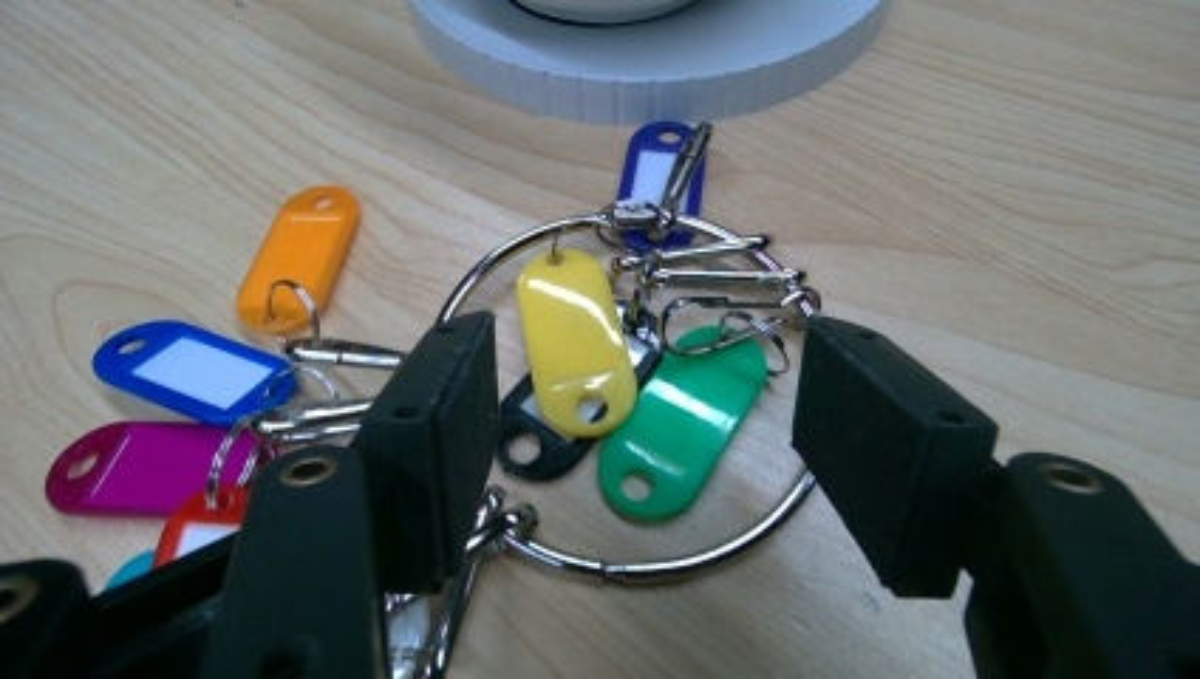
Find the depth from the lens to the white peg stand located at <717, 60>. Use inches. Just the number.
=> 6.7
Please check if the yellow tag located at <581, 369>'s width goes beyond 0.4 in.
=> Yes.
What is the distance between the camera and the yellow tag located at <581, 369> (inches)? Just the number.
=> 5.2
